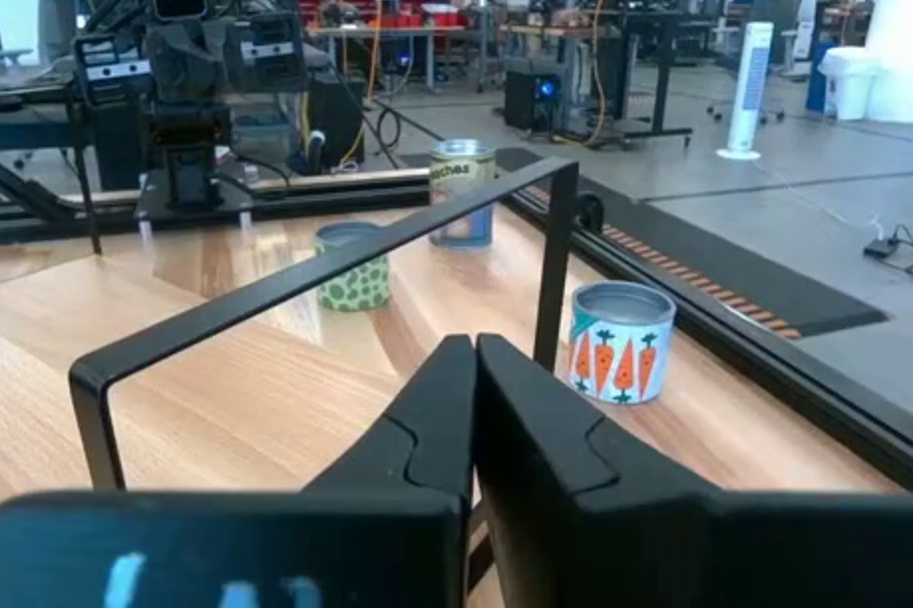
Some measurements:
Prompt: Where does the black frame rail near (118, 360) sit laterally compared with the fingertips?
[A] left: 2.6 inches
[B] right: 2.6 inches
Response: A

